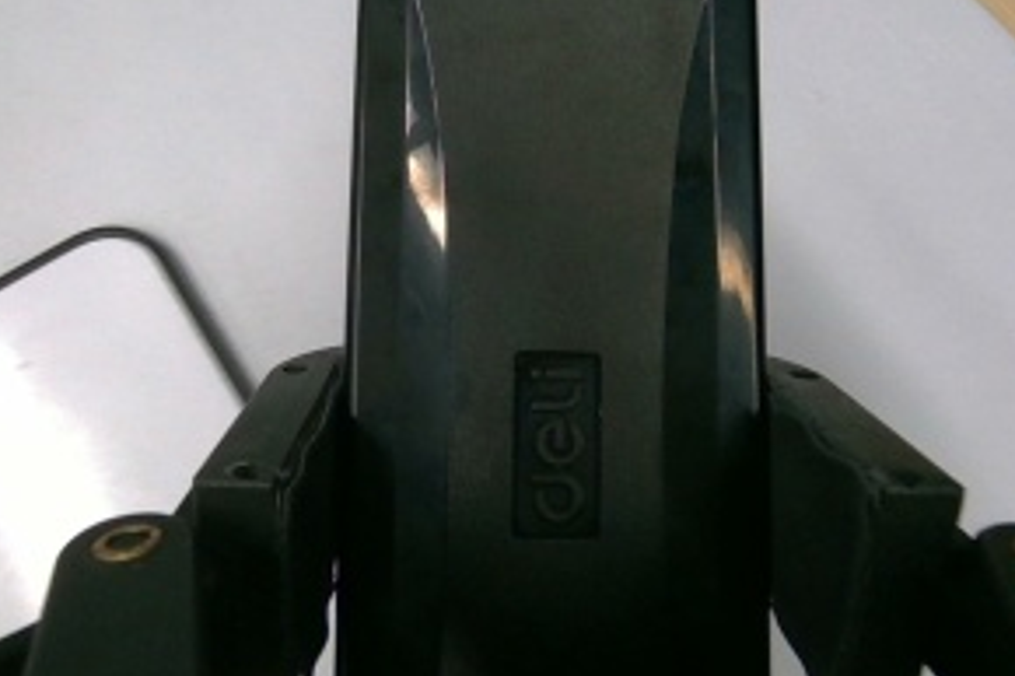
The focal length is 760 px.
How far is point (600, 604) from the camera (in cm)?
7.6
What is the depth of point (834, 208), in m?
0.210
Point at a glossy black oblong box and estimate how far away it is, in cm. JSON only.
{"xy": [551, 551], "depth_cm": 7.7}
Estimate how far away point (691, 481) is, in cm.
7.8
